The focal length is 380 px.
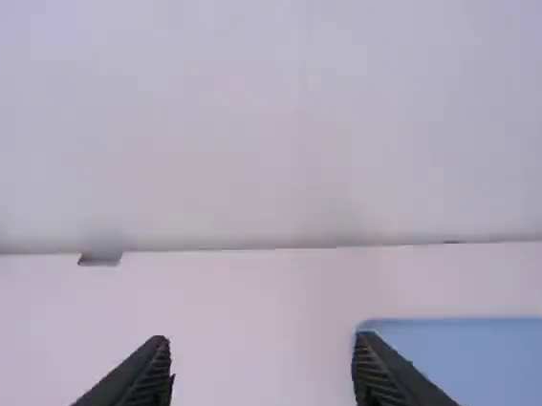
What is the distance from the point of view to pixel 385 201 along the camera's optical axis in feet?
1.942

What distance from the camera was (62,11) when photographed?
43.9 cm

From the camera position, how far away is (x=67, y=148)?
52.7 cm

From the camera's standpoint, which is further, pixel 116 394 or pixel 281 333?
pixel 281 333

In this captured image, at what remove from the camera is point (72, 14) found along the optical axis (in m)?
0.440

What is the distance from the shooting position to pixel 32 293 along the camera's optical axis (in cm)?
51.6

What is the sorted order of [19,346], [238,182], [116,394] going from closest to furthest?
[116,394] < [19,346] < [238,182]

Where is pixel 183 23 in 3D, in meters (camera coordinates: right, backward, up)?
(-0.105, -0.450, 0.214)

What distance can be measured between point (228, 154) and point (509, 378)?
1.438 feet

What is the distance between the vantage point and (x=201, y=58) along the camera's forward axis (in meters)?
0.472

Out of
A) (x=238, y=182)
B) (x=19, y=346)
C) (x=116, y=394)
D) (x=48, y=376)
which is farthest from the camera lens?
(x=238, y=182)

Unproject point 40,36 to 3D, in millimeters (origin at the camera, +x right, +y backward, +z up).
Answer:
(-279, -451, 202)

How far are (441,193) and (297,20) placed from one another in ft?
1.105

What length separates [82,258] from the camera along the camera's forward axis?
1.911ft

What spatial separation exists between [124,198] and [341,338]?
37.6 centimetres

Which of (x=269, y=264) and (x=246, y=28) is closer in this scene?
(x=246, y=28)

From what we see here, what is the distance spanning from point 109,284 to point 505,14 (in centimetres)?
62.2

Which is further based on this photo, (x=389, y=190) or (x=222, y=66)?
(x=389, y=190)

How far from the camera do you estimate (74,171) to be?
0.546 m

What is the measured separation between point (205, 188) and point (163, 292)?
16.4 cm

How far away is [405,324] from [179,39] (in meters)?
0.451

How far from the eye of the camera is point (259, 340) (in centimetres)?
45.5

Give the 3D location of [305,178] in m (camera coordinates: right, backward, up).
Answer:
(0.051, -0.565, 0.037)
